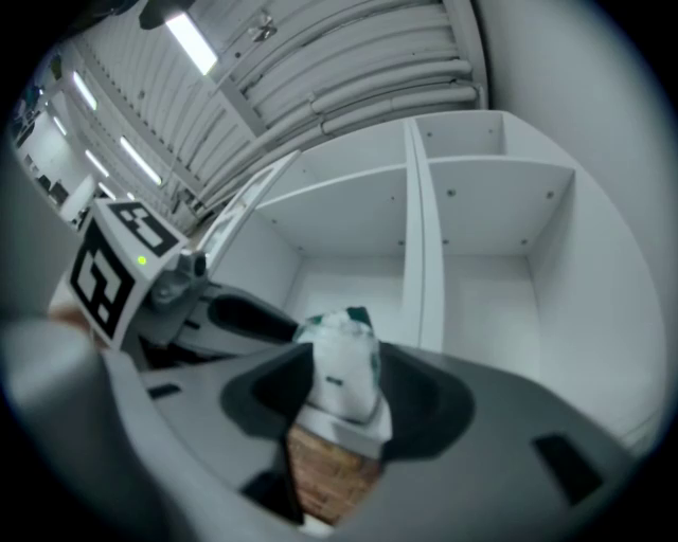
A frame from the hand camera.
[request] Tell me how far into the scene the pack sits, measured from the camera. I need it in millimetres. A rough figure will do. Answer 'N/A' if you can't see it.
[reply] 118 mm
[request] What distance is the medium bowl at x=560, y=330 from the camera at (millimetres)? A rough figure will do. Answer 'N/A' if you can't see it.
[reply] N/A
[request] At which pixel can you see a vertical divider, and how far away, in millimetres? Answer 'N/A' if you can't see it.
[reply] x=416, y=244, 140 mm
